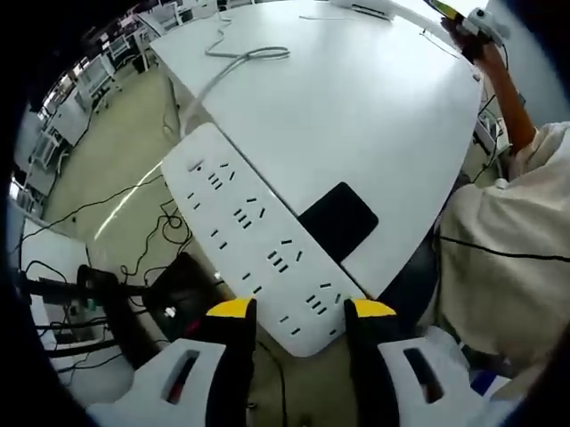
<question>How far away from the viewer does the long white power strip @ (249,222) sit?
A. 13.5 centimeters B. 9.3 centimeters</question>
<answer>A.</answer>
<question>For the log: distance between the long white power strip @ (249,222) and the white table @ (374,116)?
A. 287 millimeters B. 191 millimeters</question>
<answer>B.</answer>
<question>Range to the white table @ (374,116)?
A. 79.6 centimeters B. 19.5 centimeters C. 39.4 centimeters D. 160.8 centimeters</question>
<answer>B.</answer>
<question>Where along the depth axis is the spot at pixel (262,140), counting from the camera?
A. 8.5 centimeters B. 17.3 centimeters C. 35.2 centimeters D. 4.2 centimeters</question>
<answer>B.</answer>
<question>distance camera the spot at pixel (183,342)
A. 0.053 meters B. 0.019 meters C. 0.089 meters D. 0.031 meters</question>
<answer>A.</answer>
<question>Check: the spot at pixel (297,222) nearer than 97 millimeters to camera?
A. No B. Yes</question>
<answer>A.</answer>
